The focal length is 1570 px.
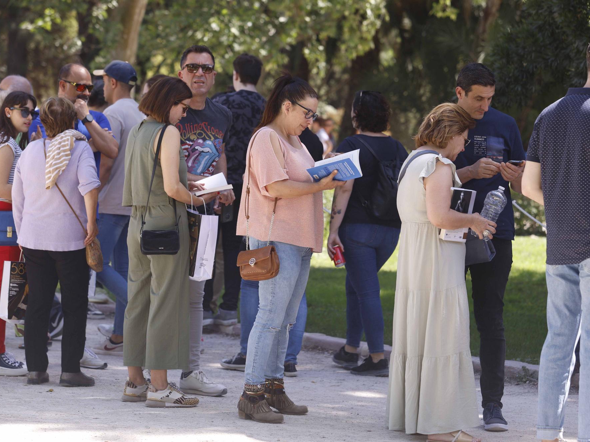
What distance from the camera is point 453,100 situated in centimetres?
1433

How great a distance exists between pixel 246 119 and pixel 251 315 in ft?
6.88

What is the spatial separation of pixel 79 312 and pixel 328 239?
2065 mm

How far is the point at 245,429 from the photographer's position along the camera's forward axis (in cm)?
866

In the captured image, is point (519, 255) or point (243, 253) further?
point (519, 255)

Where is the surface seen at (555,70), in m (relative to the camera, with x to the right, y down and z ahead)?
(2.48, -1.44, 14.98)

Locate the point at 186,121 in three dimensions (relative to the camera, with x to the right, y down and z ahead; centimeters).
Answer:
(-75, -69, 1097)

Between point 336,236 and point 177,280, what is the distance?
224 centimetres

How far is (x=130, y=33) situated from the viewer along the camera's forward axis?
32009 mm

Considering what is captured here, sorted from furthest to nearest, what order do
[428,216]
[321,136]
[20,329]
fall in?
[321,136] → [20,329] → [428,216]

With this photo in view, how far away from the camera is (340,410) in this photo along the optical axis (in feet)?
33.0

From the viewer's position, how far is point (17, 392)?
10162 millimetres

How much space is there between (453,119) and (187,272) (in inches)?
81.7

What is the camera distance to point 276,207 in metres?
8.93

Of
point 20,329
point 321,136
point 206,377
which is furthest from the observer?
point 321,136

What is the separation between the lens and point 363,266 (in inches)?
460

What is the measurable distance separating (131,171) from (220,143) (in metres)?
1.79

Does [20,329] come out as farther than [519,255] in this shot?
No

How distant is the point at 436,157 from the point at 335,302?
31.3ft

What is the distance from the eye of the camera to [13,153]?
1106 cm

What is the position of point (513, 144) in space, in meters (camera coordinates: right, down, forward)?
(1.29, -0.45, 9.28)

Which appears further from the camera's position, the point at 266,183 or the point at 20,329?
the point at 20,329

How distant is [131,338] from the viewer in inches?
383
